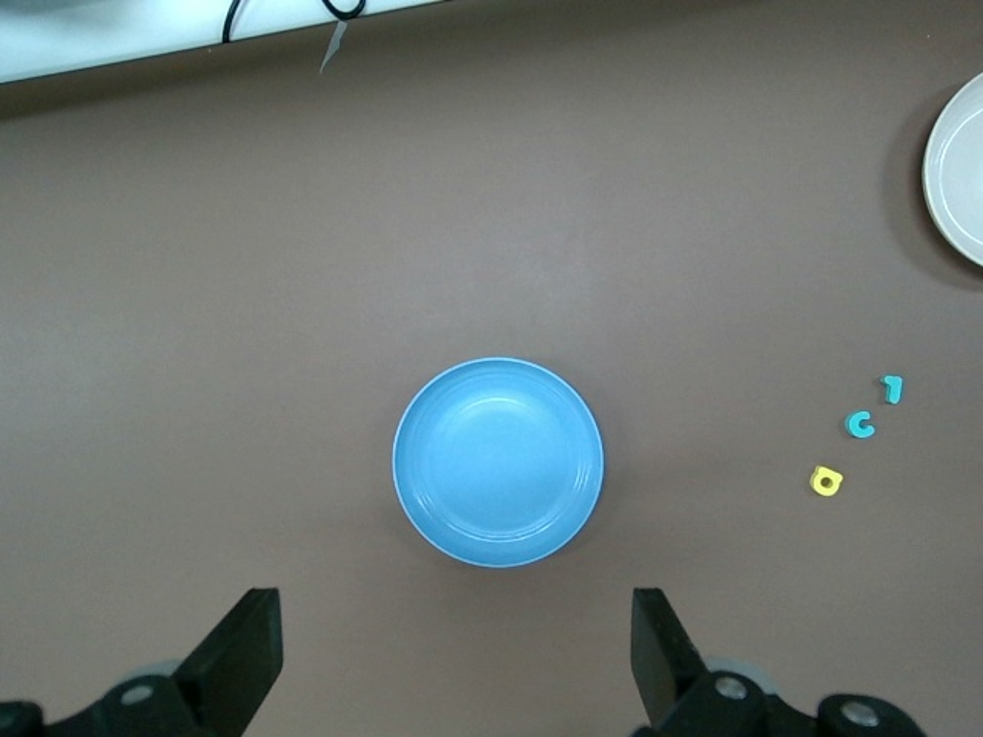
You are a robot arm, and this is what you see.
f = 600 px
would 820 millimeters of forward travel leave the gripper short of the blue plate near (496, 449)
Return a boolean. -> False
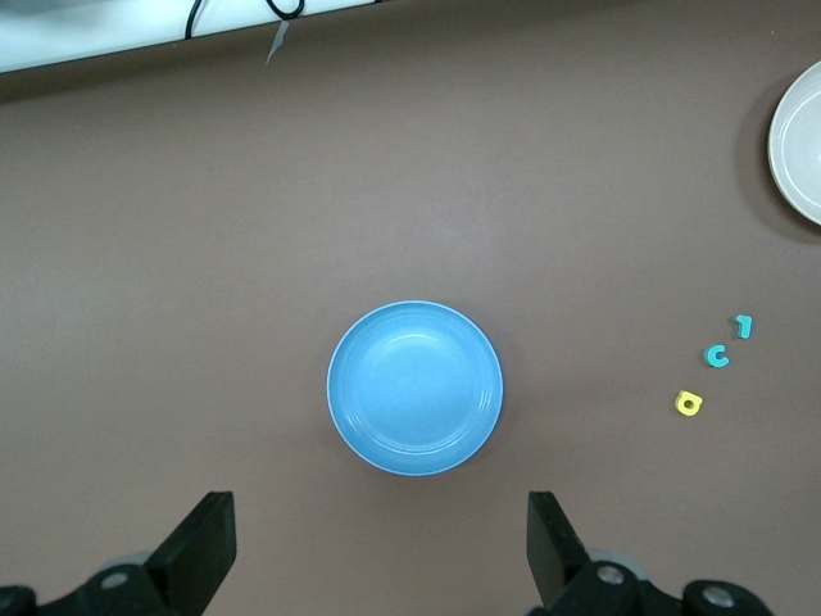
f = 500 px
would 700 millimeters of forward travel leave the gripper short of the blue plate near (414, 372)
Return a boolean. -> False
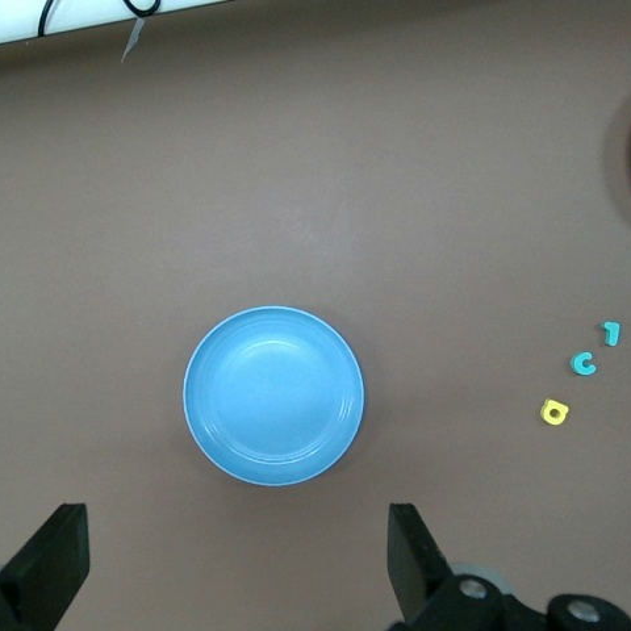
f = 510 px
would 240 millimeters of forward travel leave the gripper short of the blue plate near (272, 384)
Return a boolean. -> True
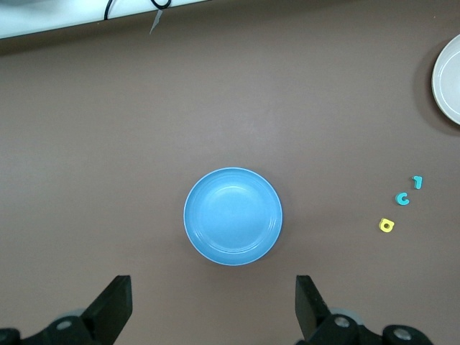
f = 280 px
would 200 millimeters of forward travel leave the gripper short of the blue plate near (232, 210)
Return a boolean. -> True
